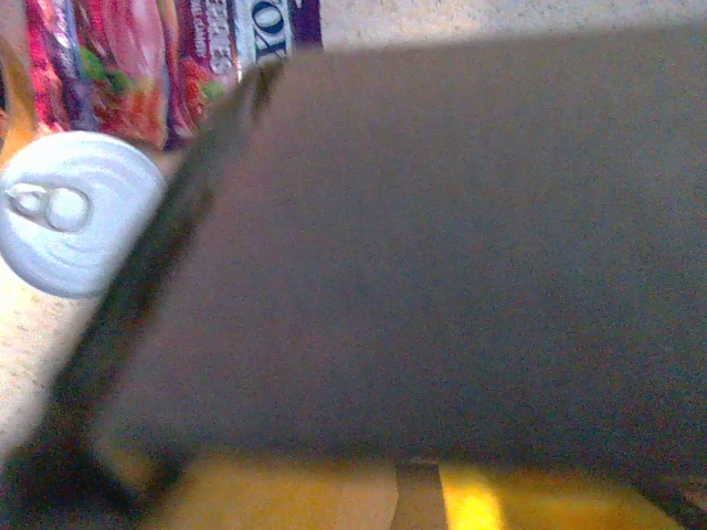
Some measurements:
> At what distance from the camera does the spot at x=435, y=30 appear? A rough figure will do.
12 inches
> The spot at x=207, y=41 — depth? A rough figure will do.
9 inches
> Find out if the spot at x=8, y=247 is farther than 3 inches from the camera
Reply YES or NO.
YES
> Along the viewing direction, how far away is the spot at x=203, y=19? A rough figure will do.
9 inches
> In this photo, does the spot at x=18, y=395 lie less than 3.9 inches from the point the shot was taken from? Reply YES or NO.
NO
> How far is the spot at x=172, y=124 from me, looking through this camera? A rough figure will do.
9 inches
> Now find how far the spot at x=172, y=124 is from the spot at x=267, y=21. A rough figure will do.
3 inches
